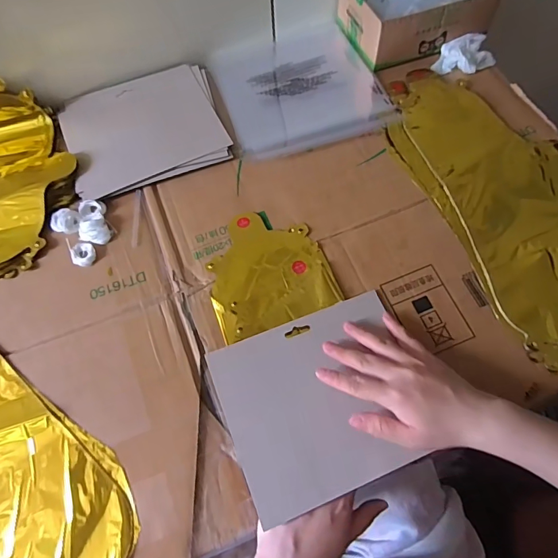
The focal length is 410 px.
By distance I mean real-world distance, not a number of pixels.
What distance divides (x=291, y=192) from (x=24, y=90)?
372 millimetres

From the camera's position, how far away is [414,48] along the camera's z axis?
1.888 feet

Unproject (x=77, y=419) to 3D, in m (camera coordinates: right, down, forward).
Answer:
(-0.201, 0.140, 0.412)

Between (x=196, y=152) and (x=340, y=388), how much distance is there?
13.56 inches

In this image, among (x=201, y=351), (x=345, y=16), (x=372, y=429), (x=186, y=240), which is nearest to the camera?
(x=372, y=429)

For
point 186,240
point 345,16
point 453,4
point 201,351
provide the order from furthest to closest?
point 345,16 → point 453,4 → point 186,240 → point 201,351

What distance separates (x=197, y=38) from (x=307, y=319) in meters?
0.485

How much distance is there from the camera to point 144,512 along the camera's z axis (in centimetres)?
37.9

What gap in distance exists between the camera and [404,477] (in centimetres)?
49.5

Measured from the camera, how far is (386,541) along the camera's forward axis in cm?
47.8

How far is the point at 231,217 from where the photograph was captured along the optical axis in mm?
496

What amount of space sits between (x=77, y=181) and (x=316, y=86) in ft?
1.115

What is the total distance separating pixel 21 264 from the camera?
1.582 ft

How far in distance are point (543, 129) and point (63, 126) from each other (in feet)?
2.091

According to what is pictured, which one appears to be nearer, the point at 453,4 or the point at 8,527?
the point at 8,527

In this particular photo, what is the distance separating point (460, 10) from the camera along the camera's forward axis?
21.67 inches

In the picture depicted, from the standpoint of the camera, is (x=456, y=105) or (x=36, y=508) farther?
(x=456, y=105)

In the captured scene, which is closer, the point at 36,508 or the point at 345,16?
the point at 36,508

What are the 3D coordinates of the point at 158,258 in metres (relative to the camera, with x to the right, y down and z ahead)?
(-0.140, -0.024, 0.479)

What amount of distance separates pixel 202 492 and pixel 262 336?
156 mm

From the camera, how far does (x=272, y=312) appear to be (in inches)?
17.47

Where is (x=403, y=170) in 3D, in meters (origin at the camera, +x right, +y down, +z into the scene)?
(0.154, -0.135, 0.511)

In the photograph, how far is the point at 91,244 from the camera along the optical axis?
48.6 cm
